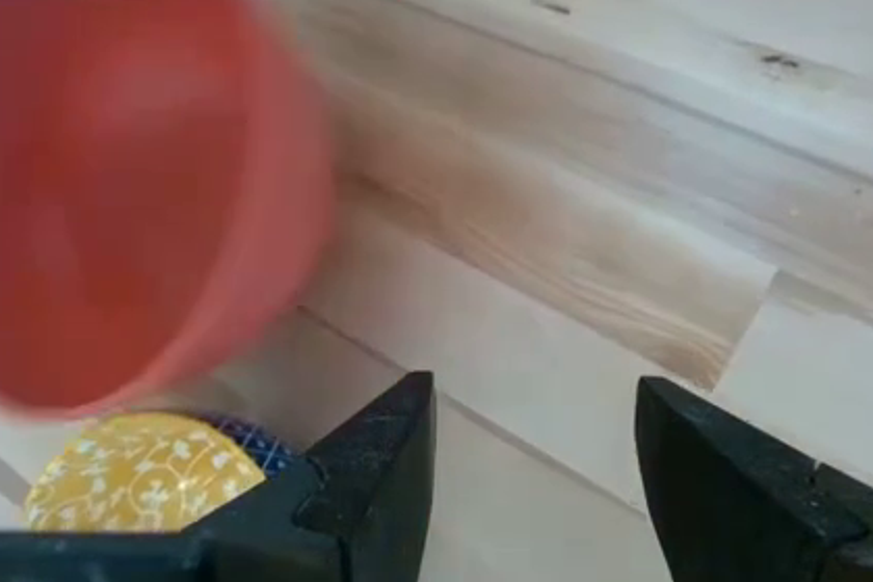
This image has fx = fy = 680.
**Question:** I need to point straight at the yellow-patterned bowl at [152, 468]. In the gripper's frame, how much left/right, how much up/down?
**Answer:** Go 11.3 centimeters left and 7.4 centimeters down.

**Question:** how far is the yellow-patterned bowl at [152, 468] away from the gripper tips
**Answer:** The yellow-patterned bowl at [152, 468] is 15.9 centimeters away.

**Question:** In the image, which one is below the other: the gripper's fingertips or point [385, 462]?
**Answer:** Point [385, 462] appears below the gripper's fingertips in the image.

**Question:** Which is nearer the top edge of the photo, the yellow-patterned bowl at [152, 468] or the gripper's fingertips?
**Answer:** The gripper's fingertips are nearer the top of the photo than the yellow-patterned bowl at [152, 468].

